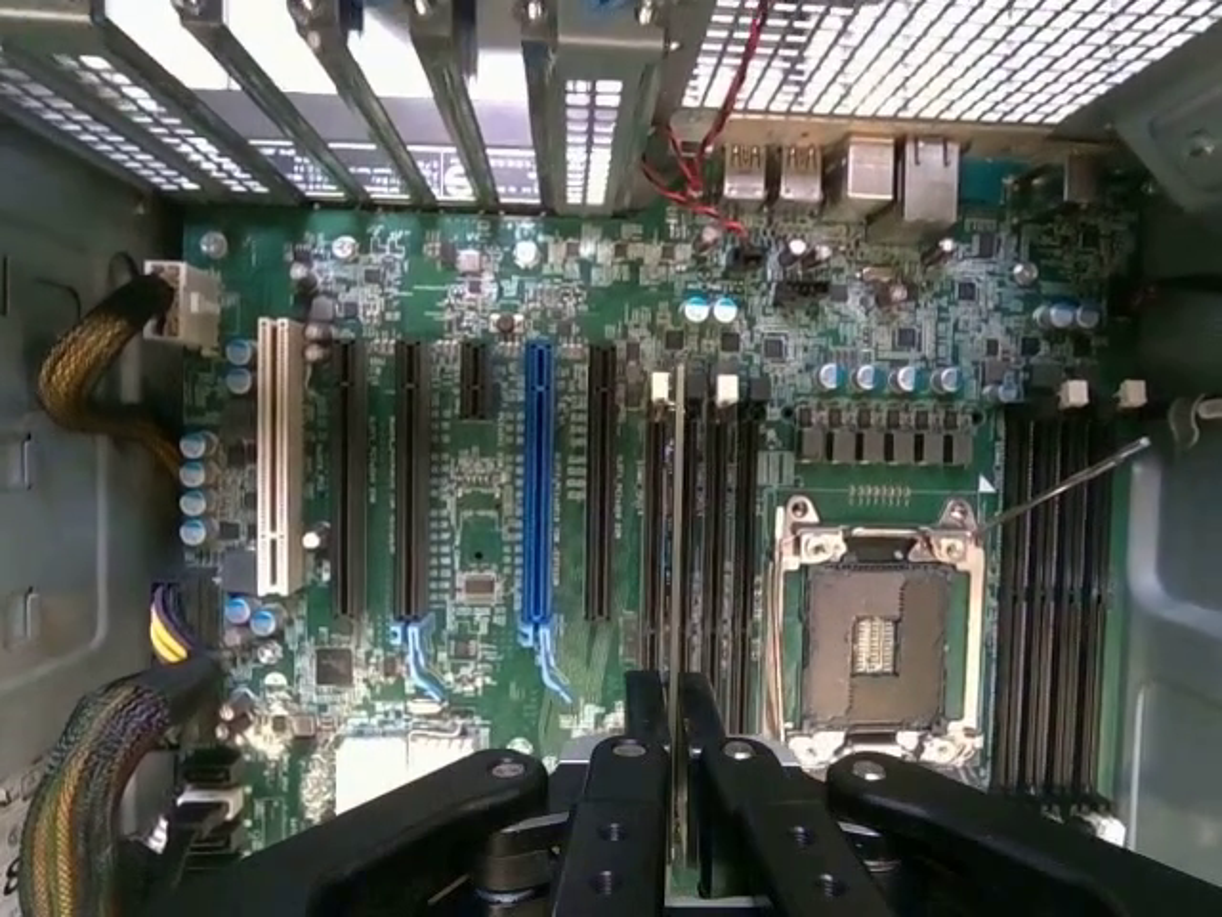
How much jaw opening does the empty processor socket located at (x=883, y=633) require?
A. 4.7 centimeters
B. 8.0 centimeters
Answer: A
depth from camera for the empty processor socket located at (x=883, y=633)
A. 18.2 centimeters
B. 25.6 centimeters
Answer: B
